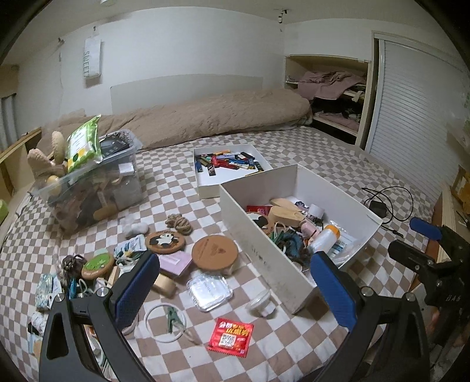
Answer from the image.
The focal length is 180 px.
If objects were handed over in order from the top of the image to the bottom, which of the wooden lid at [214, 252] or the red packet at [230, 337] would be handed over last? Answer: the red packet
First claim: the red packet at [230, 337] is closer to the camera than the wooden lid at [214, 252]. Second claim: the wooden lid at [214, 252] is closer to the camera than the red packet at [230, 337]. Which should be accepted, the second claim or the first claim? Answer: the first claim
